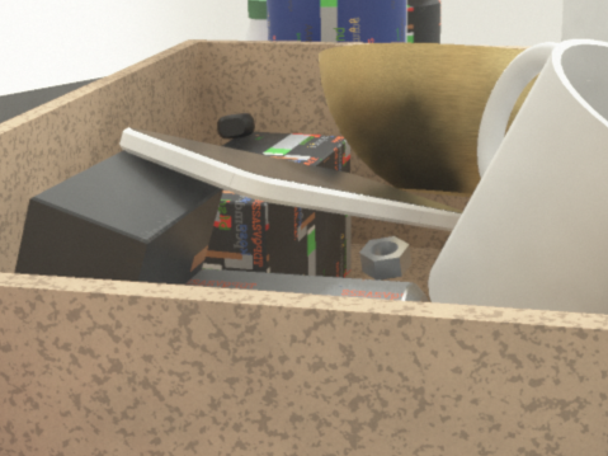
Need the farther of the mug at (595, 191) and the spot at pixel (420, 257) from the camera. spot at pixel (420, 257)
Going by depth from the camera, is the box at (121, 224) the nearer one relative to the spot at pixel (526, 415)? no
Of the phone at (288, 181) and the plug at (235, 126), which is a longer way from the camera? plug
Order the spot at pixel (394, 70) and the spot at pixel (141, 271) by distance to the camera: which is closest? spot at pixel (141, 271)
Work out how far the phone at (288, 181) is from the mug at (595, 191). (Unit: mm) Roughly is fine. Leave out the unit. 107
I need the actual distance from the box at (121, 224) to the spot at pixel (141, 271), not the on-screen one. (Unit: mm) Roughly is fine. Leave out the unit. 16
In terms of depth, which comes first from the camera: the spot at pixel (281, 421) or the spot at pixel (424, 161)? spot at pixel (281, 421)
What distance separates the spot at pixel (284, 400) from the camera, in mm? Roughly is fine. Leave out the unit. 281
